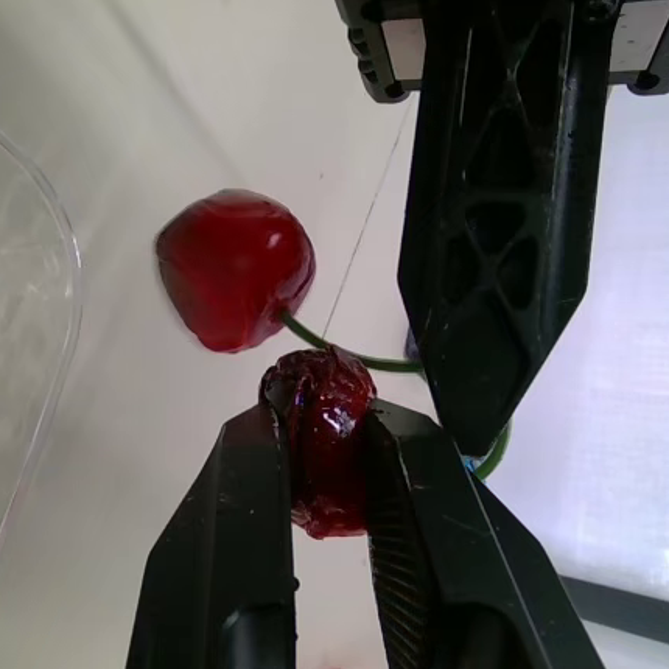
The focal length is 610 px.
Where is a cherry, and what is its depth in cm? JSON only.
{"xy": [319, 389], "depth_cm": 9.4}
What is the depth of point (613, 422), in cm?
75.9
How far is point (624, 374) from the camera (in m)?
0.779
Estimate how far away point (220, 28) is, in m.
0.299
